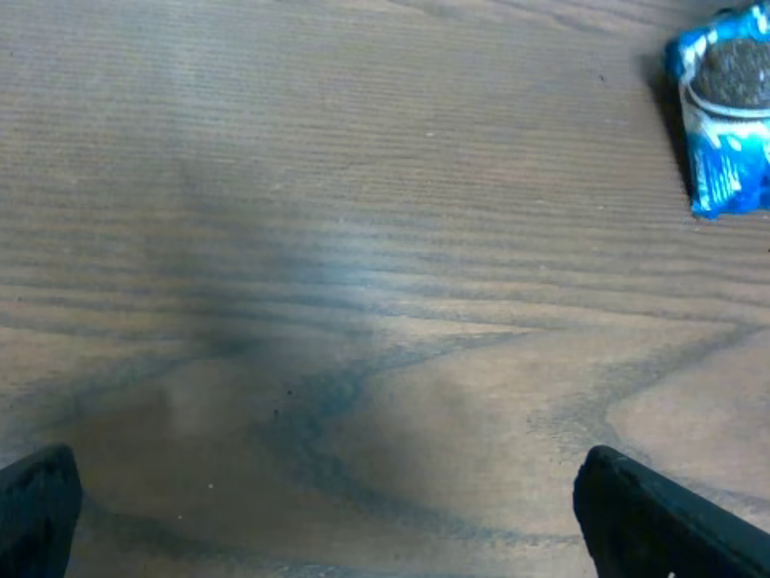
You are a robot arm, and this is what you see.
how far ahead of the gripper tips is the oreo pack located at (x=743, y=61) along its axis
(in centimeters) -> 19.2 centimeters
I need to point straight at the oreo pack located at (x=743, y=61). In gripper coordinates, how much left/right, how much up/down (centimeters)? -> right by 19.6 centimeters, then up by 6.2 centimeters
